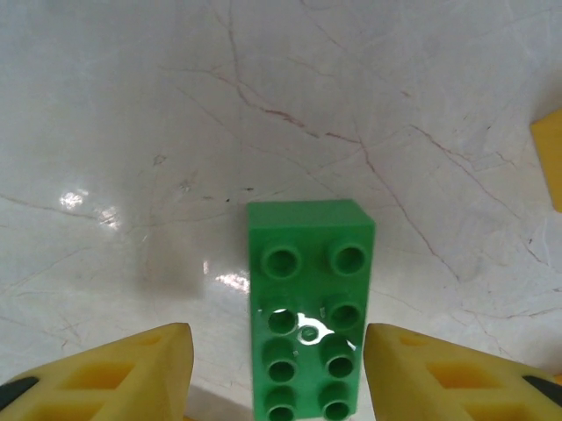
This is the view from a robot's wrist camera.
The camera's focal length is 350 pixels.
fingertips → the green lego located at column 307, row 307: 0.6 in.
